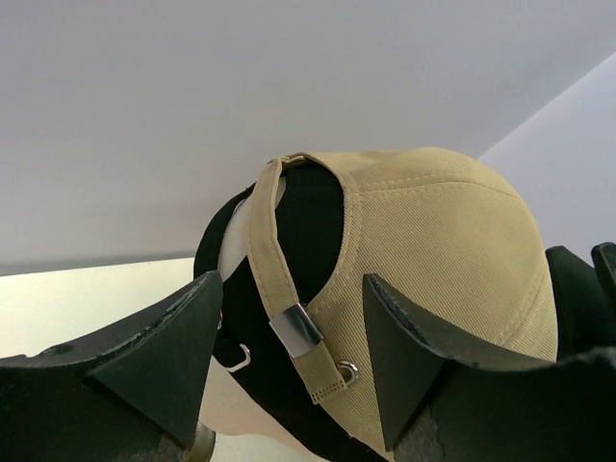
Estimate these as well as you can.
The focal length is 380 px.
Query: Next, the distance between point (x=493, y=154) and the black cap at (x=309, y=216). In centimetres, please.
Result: 86.3 cm
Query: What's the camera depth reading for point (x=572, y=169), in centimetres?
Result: 78.5 cm
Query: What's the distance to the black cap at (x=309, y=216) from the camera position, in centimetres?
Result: 16.9 cm
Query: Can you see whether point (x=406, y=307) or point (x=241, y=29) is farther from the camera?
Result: point (x=241, y=29)
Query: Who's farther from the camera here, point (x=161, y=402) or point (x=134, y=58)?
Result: point (x=134, y=58)
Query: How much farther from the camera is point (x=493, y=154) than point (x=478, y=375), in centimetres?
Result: 83.8 cm
